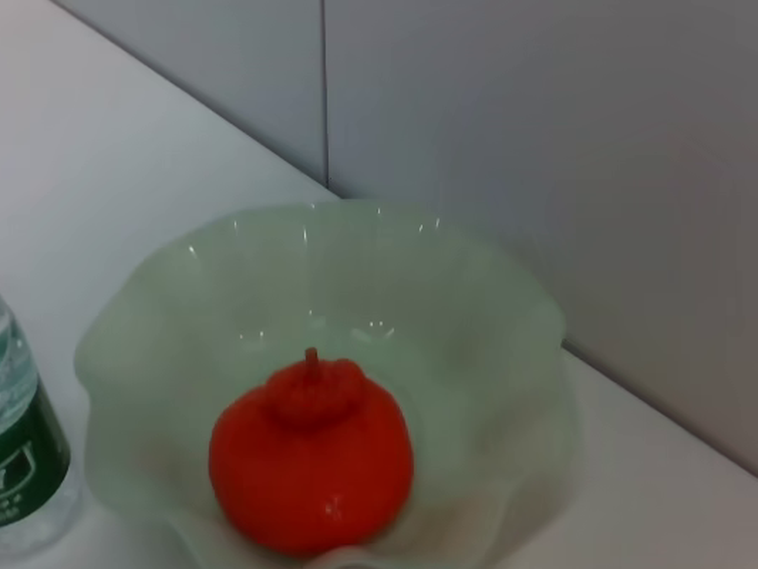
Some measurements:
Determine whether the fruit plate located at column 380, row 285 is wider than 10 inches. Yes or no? No.
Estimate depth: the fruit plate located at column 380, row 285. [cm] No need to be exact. 44 centimetres.
